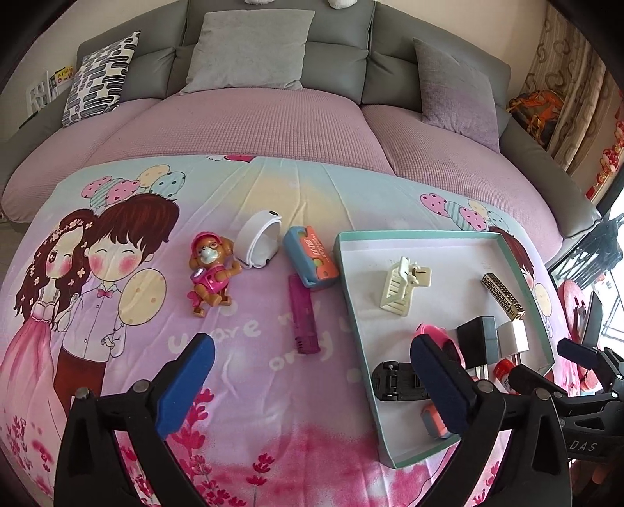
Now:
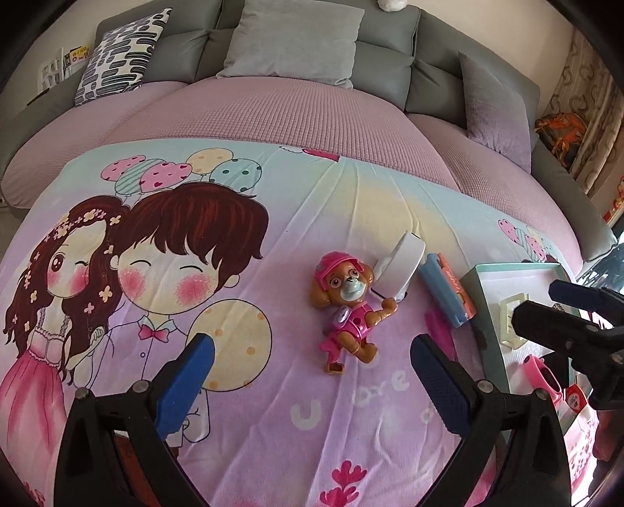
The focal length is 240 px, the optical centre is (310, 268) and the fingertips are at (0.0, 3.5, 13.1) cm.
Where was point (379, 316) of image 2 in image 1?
[224, 274]
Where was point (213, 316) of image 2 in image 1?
[136, 280]
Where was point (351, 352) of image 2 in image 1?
[202, 298]
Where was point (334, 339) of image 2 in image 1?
[194, 290]
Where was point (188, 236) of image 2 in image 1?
[129, 231]
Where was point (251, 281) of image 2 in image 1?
[160, 256]
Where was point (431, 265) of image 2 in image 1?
[290, 235]
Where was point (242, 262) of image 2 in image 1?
[157, 245]
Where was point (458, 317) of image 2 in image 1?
[307, 278]
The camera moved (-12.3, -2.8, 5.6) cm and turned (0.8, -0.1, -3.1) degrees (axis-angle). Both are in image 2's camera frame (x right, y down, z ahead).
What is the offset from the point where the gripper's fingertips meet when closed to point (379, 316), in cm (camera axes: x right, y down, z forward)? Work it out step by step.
Match in image 1: (224, 274)
Lens distortion: small
Corrected for the turn = (224, 274) rotated by (-0.8, 0.1, 3.1) degrees = (224, 273)
Shift in x = 224 − 379 = -155 px
Pixels from centre = 224 − 310 = -86 px
Depth = (focal length × move right − pixels from centre × move ahead) ÷ shift = (240 × (-12.3) − (-86) × 5.6) ÷ (-155) = (-2952 − (-481.6)) ÷ (-155) = -2470.4 ÷ (-155) = 15.9 cm
Right of the camera ≈ 4.7 cm
Down from the camera ≈ 3.3 cm
Offset = (right, down, depth) − fingertips = (4.7, 3.3, 15.9) − (0.0, 3.5, 13.1) = (4.7, -0.2, 2.8) cm
Is that point where the fingertips would close? no
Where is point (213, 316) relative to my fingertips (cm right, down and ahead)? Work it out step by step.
Match in image 1: (136, 280)
Lens distortion: too large to triangulate
Depth ≈ 15.6 cm
Right of the camera ≈ -6.8 cm
Down from the camera ≈ 3.4 cm
Offset = (right, down, depth) − fingertips = (-6.8, 3.4, 15.6) − (0.0, 3.5, 13.1) = (-6.8, -0.1, 2.5) cm
Is that point where the fingertips would close? no
